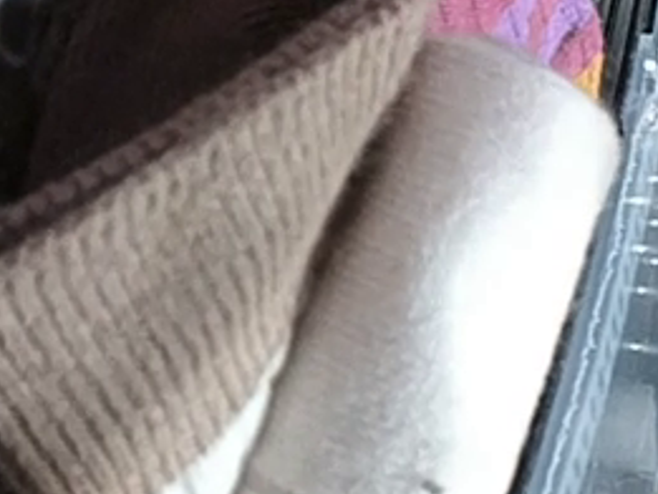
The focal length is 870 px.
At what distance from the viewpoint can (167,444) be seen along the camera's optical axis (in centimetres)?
7.0

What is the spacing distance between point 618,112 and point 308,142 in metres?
0.240

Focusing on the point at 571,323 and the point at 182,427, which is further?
the point at 571,323

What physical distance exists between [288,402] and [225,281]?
0.052 feet

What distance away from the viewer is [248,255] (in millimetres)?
70

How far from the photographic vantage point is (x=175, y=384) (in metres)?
0.069

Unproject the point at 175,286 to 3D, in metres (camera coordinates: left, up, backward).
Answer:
(0.012, -0.003, -0.066)

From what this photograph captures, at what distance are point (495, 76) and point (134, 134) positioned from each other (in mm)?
35

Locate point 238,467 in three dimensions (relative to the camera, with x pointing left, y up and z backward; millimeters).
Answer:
(8, -20, -78)

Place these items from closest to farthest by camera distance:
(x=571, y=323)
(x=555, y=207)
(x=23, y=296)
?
1. (x=23, y=296)
2. (x=555, y=207)
3. (x=571, y=323)

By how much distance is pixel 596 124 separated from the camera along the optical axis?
0.086m

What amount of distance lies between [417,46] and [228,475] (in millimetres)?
43

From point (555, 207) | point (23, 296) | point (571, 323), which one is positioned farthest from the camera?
point (571, 323)

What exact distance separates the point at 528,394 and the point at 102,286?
0.046m

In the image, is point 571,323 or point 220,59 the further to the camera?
point 571,323

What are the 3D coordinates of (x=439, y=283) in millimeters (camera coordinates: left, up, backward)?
(-10, -3, -79)

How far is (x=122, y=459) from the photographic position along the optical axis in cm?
6.7

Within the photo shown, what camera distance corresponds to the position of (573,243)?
87 mm

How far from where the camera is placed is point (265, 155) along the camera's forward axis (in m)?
0.068

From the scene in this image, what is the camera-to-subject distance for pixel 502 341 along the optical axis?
82mm

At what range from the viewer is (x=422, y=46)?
0.082 metres

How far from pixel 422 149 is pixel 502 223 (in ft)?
0.034
